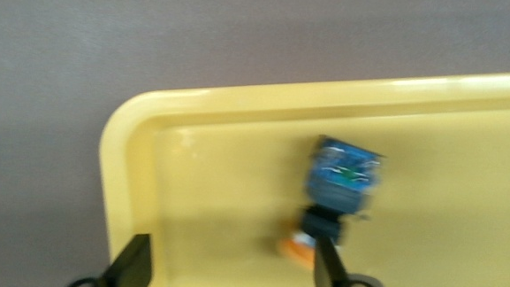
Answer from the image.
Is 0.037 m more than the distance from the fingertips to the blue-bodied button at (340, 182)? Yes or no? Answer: no
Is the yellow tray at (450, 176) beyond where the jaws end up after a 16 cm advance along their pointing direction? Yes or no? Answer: no
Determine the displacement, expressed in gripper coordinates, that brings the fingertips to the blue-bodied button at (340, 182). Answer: 2.3 in right, 0.9 in up, 1.5 in forward
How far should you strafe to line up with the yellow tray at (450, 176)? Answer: 5.6 in right
